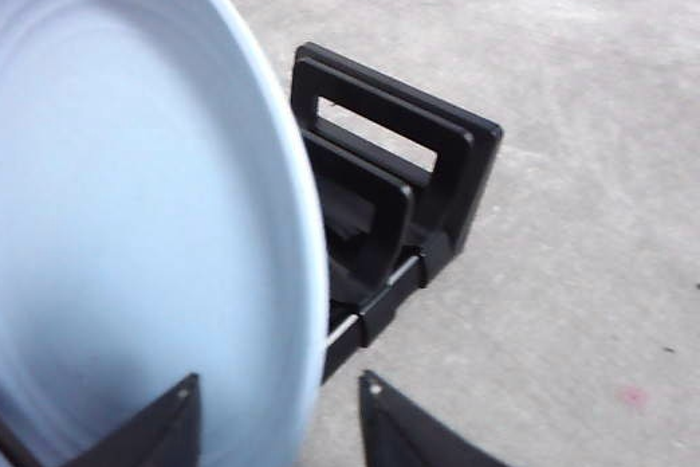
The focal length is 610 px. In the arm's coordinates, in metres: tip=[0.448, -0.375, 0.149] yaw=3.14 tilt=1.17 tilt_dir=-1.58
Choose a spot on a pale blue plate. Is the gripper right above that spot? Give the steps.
Pale blue plate: pixel (111, 215)
Going straight down, the gripper lands at: (281, 407)
Offset right in the picture ≈ -0.050 m
Offset up in the picture ≈ 0.067 m
Picture right, in the arm's axes = (cos(yaw), sin(yaw)) = (cos(3.14), sin(3.14)) = (-1.000, 0.002)
Picture up, in the arm's axes = (-sin(yaw), cos(yaw)) = (-0.002, -1.000)
Move = offset right × picture right + offset up × picture up = -0.050 × (-1.000, 0.002) + 0.067 × (-0.002, -1.000) = (0.050, -0.067) m
Target = tip + move = (0.448, -0.375) + (0.050, -0.067) = (0.498, -0.442) m
Distance to move = √(0.050² + (-0.067)²) = 0.084 m
Lined up (within 0.02 m)? 0.084 ≥ 0.02, so no
